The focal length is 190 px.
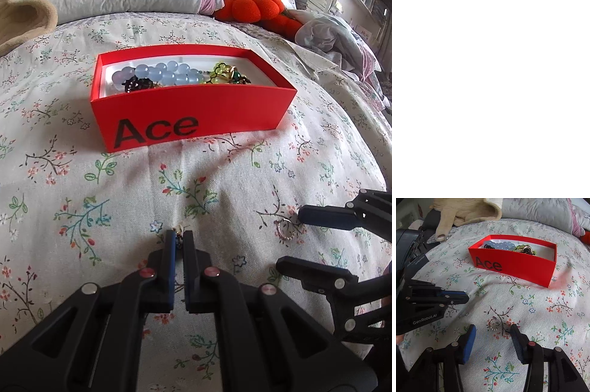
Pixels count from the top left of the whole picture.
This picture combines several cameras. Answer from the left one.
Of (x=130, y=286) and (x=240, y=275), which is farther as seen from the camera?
(x=240, y=275)

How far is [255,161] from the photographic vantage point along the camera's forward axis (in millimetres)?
152

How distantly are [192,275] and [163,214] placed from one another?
59mm

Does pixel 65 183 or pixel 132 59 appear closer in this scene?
pixel 65 183

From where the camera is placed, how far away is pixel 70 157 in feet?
0.422

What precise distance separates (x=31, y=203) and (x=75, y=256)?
0.061 m

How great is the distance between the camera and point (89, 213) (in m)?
0.113

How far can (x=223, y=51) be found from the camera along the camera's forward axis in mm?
165

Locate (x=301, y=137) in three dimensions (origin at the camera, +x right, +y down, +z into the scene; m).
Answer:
(0.134, -0.071, 0.198)

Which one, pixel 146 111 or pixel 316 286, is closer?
pixel 316 286

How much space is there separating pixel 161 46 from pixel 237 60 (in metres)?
0.090

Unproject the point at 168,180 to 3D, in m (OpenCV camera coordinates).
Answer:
(-0.020, -0.011, 0.135)

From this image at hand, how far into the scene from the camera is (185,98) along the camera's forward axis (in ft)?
0.386

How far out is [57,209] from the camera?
0.108 metres

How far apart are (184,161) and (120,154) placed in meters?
0.054

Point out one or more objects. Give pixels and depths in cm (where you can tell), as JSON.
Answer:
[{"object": "red box", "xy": [192, 120], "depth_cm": 14.2}, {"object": "small dark trinket", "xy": [179, 240]}, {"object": "floral sheet", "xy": [35, 187], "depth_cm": 10.8}]

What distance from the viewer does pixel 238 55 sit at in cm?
17.2

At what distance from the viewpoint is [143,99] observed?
0.354ft
